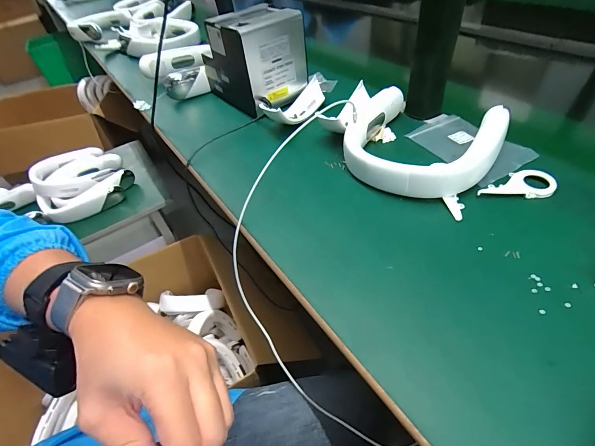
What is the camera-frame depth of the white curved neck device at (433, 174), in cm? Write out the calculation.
Edge pixels: (344, 131), (496, 158)
Actual span across the view ≈ 21.1 cm
Span in the image = √((496 - 344)² + (158 - 131)²) = 154 px
Focal length ≈ 320 px
Depth = focal length · actual span / span in the image = 320 · 21.1 / 154 = 43.8 cm
